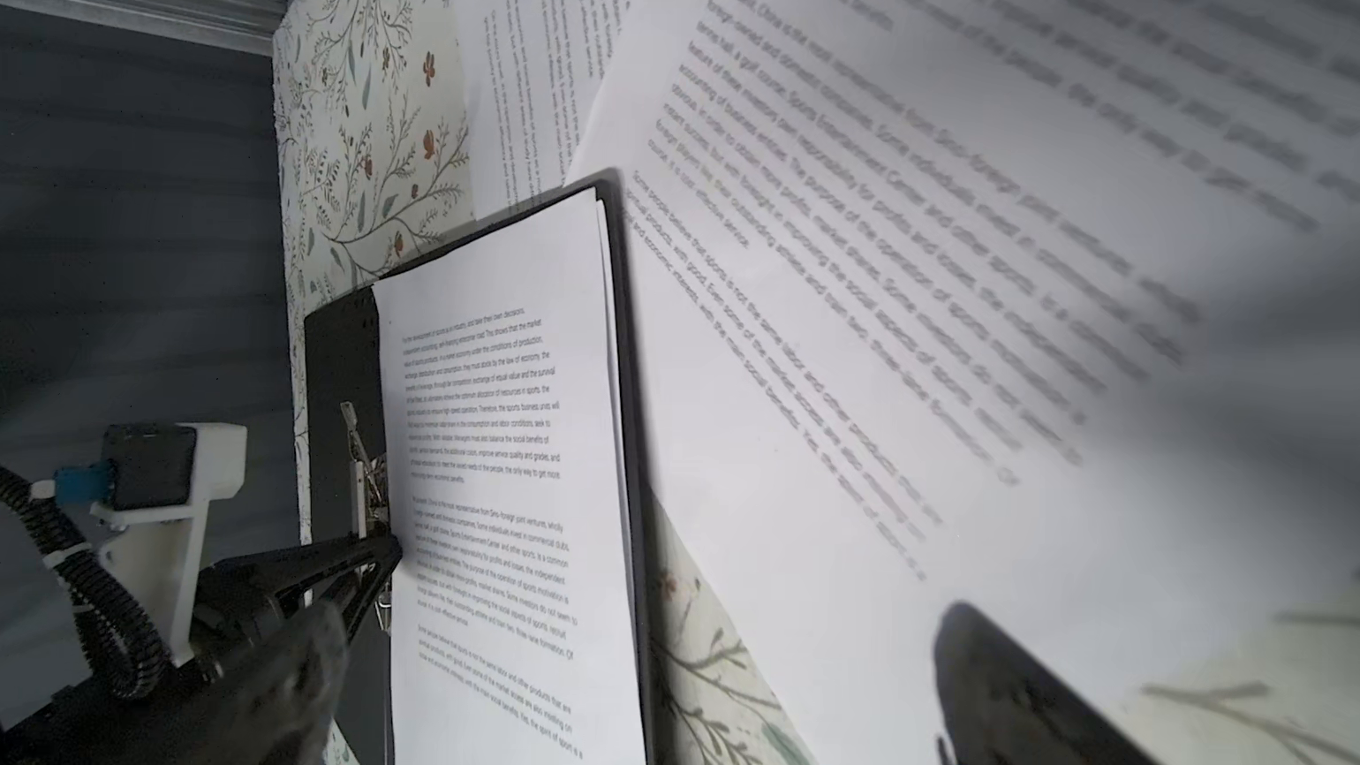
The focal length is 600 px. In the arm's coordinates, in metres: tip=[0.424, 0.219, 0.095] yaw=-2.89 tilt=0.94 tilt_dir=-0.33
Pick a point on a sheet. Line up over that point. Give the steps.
Sheet: at (1052, 118)
Going straight down, the gripper lands at: (877, 514)
Error right in the image ≈ 0.038 m
Error up in the image ≈ 0.083 m
Image right, in the arm's axes = (cos(yaw), sin(yaw)) = (cos(-2.89), sin(-2.89)) = (-0.969, -0.249)
Image up, in the arm's axes = (-sin(yaw), cos(yaw)) = (0.249, -0.969)
Move = error right * image right + error up * image up = 0.038 * (-0.969, -0.249) + 0.083 * (0.249, -0.969) = (-0.016, -0.090) m
Goal = tip + move = (0.424, 0.219) + (-0.016, -0.090) = (0.408, 0.129) m
Length of the move = sqrt((-0.016)^2 + (-0.090)^2) = 0.091 m
Lined up already (within 0.02 m)? 0.091 >= 0.02, so no
